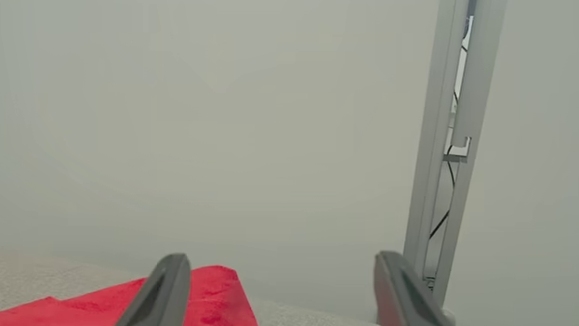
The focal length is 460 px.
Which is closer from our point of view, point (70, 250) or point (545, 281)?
point (545, 281)

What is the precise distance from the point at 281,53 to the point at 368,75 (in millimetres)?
123

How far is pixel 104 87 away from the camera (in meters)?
0.74

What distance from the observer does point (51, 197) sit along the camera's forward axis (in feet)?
2.69

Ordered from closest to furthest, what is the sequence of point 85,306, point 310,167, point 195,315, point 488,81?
1. point 195,315
2. point 85,306
3. point 488,81
4. point 310,167

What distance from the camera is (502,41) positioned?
0.58 metres

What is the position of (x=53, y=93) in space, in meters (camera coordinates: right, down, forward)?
(-0.392, -0.115, 0.771)

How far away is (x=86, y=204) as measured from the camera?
2.629 ft

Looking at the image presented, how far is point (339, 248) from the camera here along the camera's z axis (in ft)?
2.25

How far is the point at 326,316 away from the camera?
0.44 m

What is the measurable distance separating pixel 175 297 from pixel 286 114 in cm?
58.7

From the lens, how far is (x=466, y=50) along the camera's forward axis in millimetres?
598

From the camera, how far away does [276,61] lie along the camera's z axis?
0.66 metres

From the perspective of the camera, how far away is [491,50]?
58.7 centimetres

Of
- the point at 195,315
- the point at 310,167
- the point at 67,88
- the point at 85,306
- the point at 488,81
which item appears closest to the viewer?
the point at 195,315

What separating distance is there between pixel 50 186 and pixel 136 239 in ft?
0.61

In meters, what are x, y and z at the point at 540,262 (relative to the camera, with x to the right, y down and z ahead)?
(0.338, 0.134, 0.613)

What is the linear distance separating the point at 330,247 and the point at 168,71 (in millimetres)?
359

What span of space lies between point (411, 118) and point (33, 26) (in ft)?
1.99

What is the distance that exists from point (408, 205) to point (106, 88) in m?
0.50

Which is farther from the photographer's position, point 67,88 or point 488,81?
point 67,88

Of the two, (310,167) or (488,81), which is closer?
(488,81)

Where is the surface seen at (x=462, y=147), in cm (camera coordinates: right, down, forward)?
(22.7, -2.0, 61.9)
